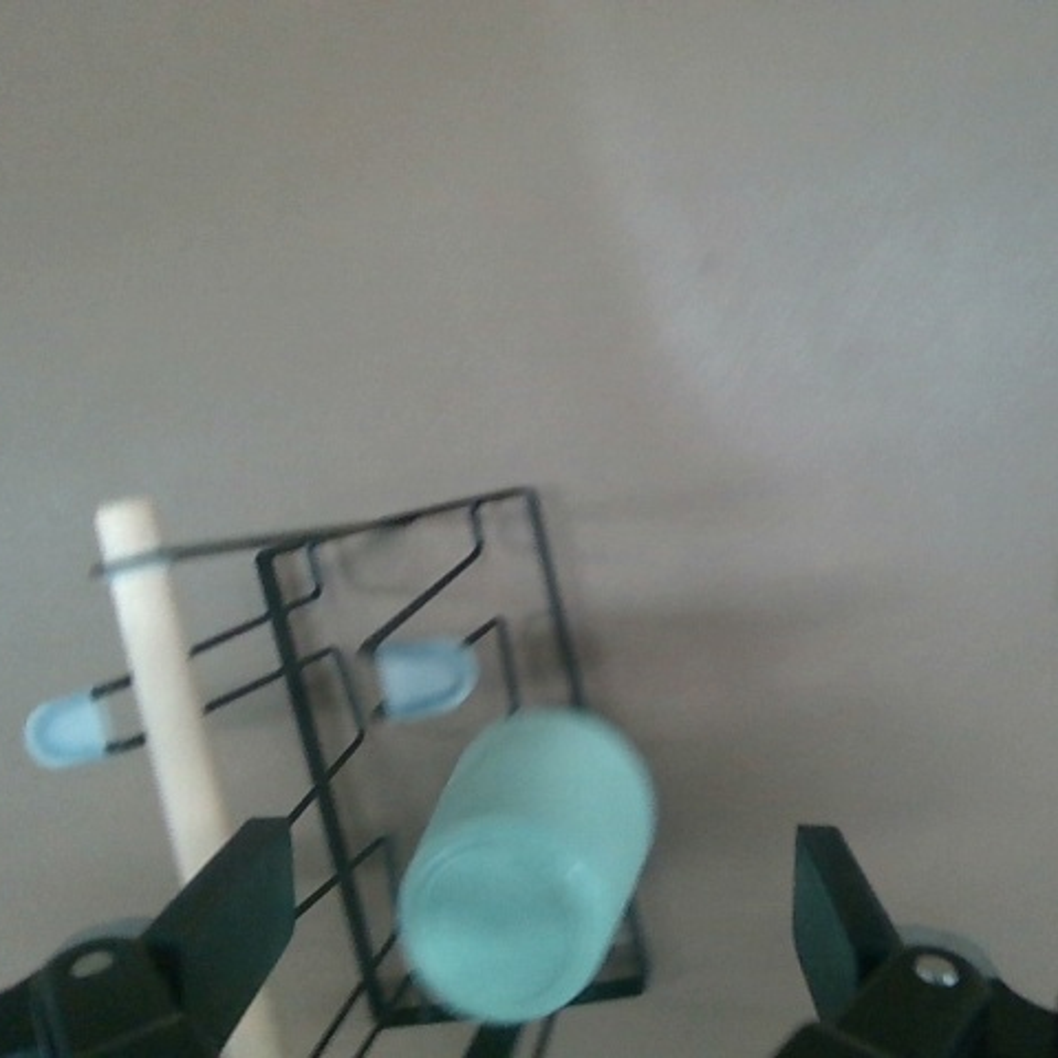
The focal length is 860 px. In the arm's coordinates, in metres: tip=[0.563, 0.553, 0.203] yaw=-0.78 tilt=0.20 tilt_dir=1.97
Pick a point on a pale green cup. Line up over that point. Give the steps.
Pale green cup: pixel (525, 867)
Going straight down, the gripper lands at: (665, 652)
Error right in the image ~ -0.020 m
Error up in the image ~ -0.028 m
Image right, in the arm's axes = (cos(yaw), sin(yaw)) = (cos(-0.78), sin(-0.78)) = (0.711, -0.703)
Image up, in the arm's axes = (-sin(yaw), cos(yaw)) = (0.703, 0.711)
Move = error right * image right + error up * image up = -0.020 * (0.711, -0.703) + (-0.028) * (0.703, 0.711) = (-0.034, -0.006) m
New position = tip + move = (0.563, 0.553) + (-0.034, -0.006) = (0.529, 0.547) m
Distance to move = sqrt((-0.034)**2 + (-0.006)**2) = 0.035 m
Lined up already (within 0.02 m)? 0.035 >= 0.02, so no
